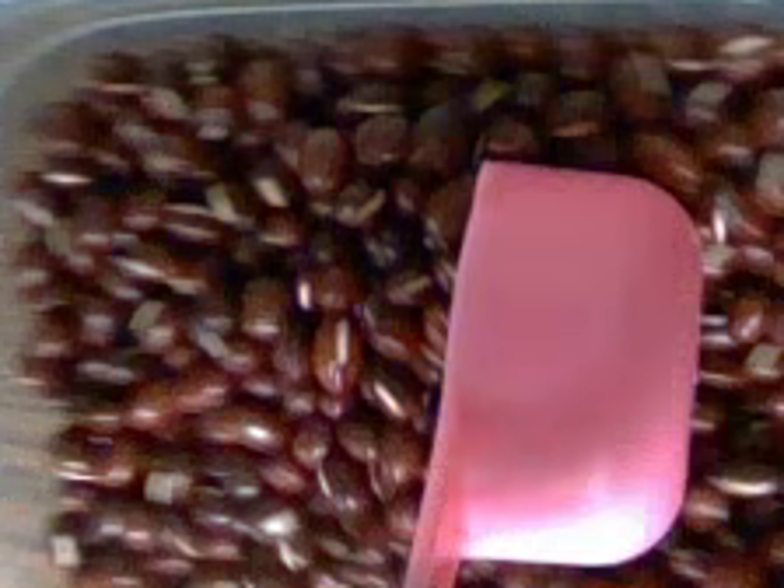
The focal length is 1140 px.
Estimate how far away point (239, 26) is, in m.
0.130
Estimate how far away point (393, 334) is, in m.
0.136
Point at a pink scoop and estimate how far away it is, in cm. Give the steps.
Position in the image: (568, 390)
Edges: (539, 562), (605, 176)
Size in pixels = √((605 - 539)² + (562 - 176)²) = 392 px
Real size ≈ 4.1 cm
Depth = focal length · real size / size in pixels = 1140 · 4.1 / 392 = 11.9 cm
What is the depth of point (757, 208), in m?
0.127
